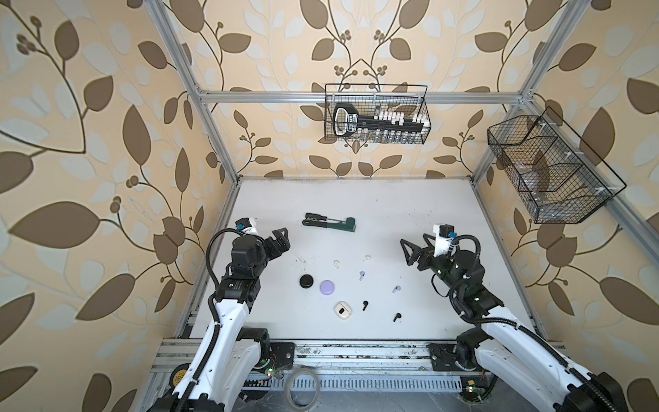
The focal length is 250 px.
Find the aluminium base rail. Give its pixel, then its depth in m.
(306, 355), 0.768 m
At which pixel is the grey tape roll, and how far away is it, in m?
(289, 379), 0.686 m
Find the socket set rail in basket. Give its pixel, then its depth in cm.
(383, 125), 84.6 cm
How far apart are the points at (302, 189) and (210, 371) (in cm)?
87.6
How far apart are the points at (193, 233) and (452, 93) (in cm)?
109.3
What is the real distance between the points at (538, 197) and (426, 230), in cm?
40.4
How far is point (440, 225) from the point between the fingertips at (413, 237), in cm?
12.3
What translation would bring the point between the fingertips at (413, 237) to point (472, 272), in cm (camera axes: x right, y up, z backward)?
7.2, -5.1, 21.7
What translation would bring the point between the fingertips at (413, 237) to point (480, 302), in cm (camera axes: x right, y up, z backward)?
9.9, -12.6, 19.9
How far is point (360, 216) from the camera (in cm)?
107.6
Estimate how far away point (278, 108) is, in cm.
98.8
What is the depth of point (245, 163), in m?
1.207
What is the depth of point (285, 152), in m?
1.148
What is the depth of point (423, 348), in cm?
77.6
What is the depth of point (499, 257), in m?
0.964
